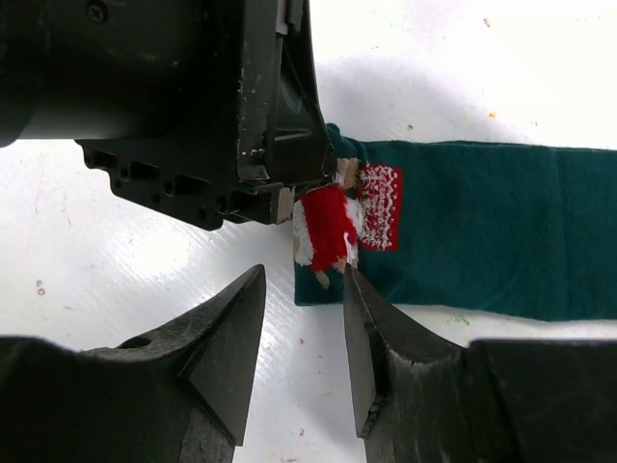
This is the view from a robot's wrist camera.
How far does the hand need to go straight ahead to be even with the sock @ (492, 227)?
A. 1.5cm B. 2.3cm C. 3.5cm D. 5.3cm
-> C
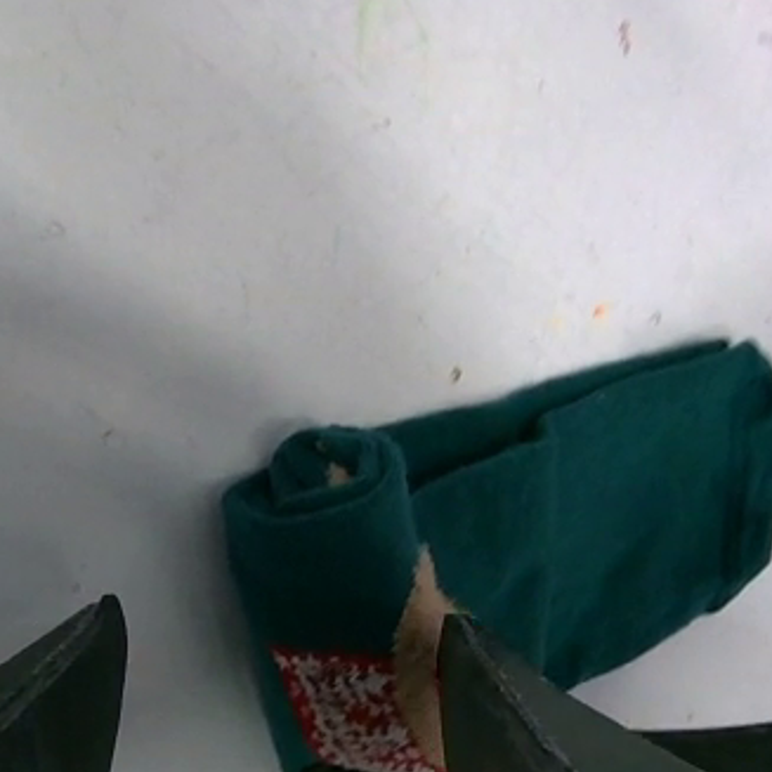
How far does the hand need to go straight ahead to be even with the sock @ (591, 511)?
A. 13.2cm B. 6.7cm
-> B
